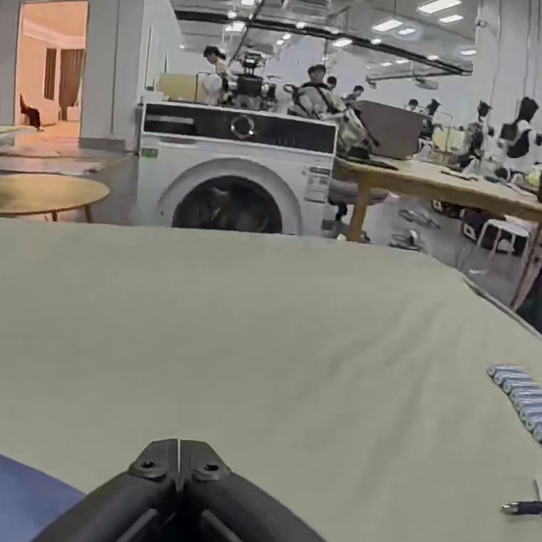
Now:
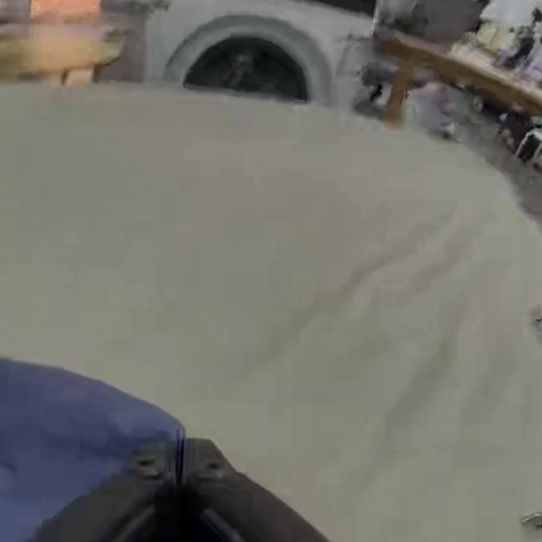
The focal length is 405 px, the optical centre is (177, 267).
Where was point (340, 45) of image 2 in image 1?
[305, 177]
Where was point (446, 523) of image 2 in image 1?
[434, 519]
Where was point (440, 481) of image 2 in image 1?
[423, 492]
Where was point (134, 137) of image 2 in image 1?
[144, 271]
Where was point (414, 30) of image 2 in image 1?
[369, 154]
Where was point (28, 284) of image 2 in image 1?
[86, 384]
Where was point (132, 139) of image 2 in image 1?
[144, 272]
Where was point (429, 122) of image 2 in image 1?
[392, 228]
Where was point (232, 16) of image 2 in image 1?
[211, 160]
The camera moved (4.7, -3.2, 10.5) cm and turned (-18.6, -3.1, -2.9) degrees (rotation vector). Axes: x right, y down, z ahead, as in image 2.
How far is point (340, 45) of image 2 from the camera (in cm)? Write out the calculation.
Match in image 1: (305, 177)
Lens distortion: too large to triangulate
Depth by eye ~ 88.4 cm
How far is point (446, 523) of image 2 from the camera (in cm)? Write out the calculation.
Match in image 1: (434, 519)
Lens distortion: too large to triangulate
Depth by eye ~ 18.8 cm
